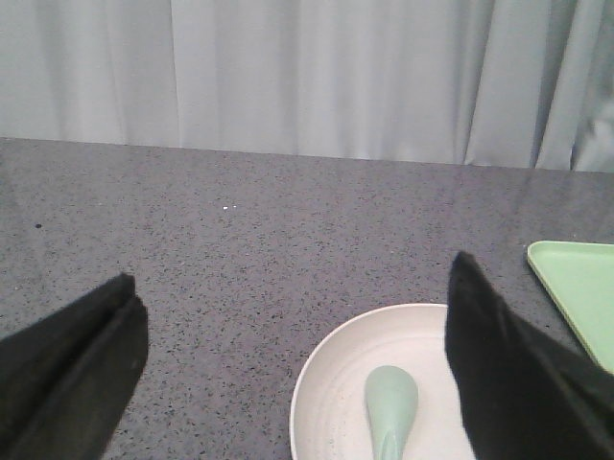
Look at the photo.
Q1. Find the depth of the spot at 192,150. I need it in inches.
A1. Estimated at 29.1 in.

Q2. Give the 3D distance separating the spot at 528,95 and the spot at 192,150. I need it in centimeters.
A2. Roughly 50.6 cm in a straight line.

